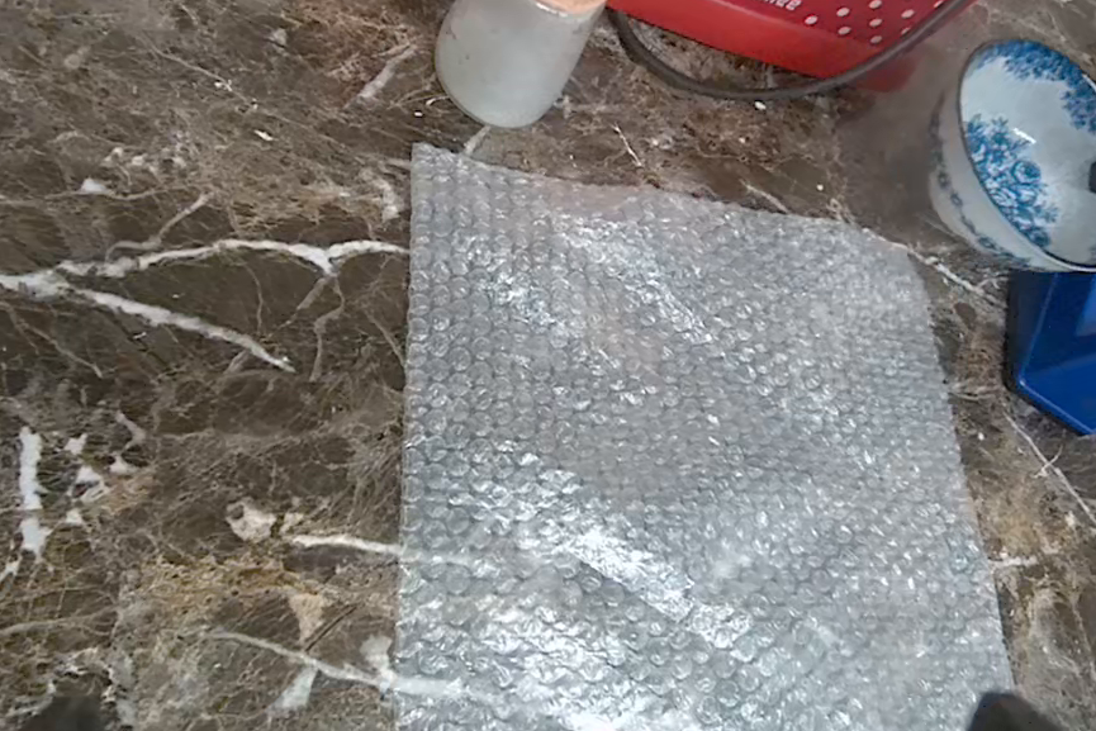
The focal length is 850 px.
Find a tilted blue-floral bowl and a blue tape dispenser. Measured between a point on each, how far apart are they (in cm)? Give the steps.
Tilted blue-floral bowl: pixel (1023, 156), depth ~ 45.3 cm
Blue tape dispenser: pixel (1085, 355), depth ~ 45.9 cm
Offset in the image plane ~ 10.6 cm
Depth offset = 45.9 - 45.3 = 0.6 cm
Total distance = sqrt(offset in the image plane**2 + depth offset**2) = sqrt(10.6**2 + 0.6**2) = 10.6 cm
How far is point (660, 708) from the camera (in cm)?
33.9
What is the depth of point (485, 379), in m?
0.361
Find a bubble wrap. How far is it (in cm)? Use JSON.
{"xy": [669, 554], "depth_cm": 36.5}
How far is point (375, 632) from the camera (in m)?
0.308
